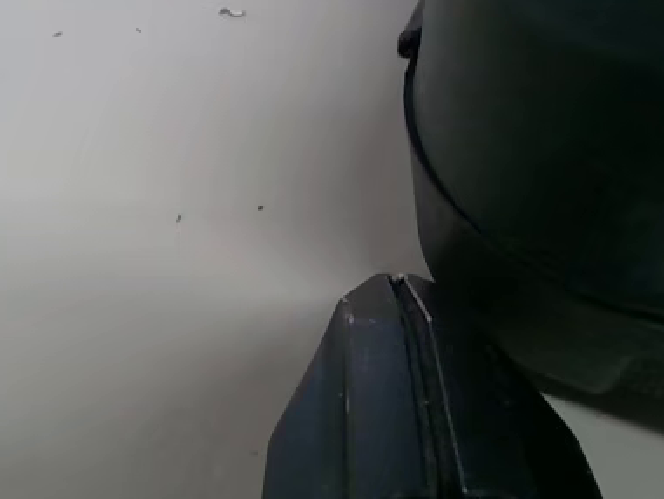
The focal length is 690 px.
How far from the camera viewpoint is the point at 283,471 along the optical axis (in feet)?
0.204

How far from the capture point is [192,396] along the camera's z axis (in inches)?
3.79

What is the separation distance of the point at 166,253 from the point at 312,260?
0.075 feet

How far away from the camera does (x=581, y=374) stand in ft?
0.265

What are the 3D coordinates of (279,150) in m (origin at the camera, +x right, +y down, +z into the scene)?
(-0.008, -0.016, 0.112)

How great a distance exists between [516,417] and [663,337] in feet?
0.051

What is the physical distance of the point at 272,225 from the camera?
0.107m

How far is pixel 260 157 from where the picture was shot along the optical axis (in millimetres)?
112

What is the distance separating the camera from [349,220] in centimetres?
10.6

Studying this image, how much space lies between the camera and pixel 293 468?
6.2 centimetres

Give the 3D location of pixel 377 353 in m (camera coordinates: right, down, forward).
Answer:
(0.005, 0.011, 0.071)

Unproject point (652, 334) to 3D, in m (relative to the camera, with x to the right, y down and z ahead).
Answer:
(0.030, 0.008, 0.064)

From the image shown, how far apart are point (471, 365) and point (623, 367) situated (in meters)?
0.018

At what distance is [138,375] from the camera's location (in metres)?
0.098

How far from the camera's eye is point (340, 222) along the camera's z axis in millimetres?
106

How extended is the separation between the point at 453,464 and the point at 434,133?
34mm
